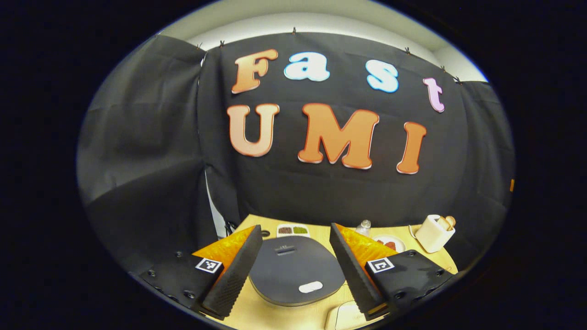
> The spot at pixel [236, 272] or the divided dish at [292, 230]: which one is nearer the camera?
spot at pixel [236, 272]
> Find the distance between the divided dish at [292, 230] and the spot at pixel [372, 190]. In inches, please.
18.4
> What's the camera depth reading for the spot at pixel [415, 133] (inches)?
21.5
